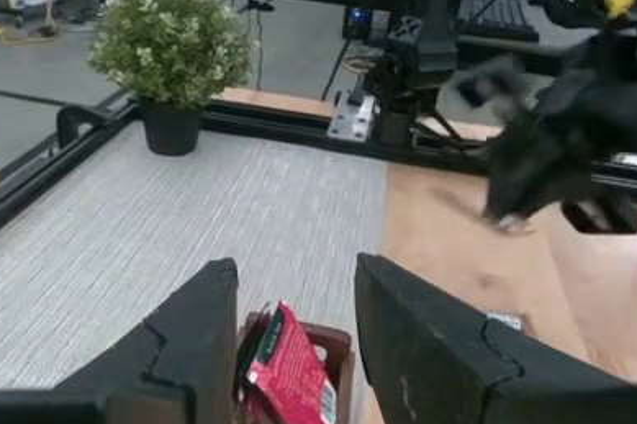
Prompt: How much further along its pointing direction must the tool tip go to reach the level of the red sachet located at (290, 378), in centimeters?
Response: 13.3 cm

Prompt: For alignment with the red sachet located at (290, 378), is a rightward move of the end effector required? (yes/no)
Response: yes

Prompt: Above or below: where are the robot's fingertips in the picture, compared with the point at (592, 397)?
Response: above

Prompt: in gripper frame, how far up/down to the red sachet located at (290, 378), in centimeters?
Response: down by 14.2 cm

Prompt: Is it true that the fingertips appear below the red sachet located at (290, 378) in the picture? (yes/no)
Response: no

